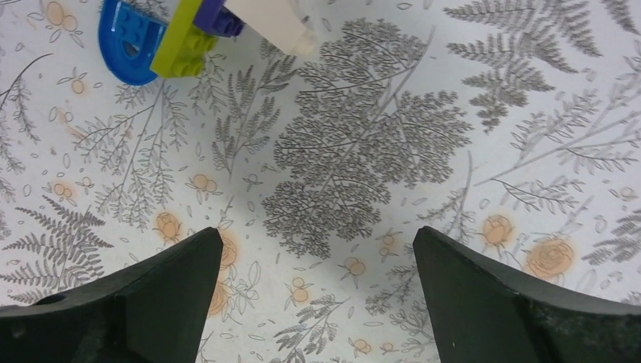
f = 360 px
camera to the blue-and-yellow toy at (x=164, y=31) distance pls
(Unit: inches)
The camera is 7.7 in from the blue-and-yellow toy at (x=164, y=31).

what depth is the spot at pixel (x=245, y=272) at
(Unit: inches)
10.1 in, roughly.

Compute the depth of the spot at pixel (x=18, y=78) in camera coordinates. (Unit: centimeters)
Around 23.1 cm.

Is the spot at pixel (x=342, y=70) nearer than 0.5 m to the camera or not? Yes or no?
Yes

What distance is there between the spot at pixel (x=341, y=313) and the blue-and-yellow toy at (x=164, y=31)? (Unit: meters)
Just about 0.213 m.

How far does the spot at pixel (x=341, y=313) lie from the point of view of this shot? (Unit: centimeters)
It's roughly 25.6 cm from the lens.

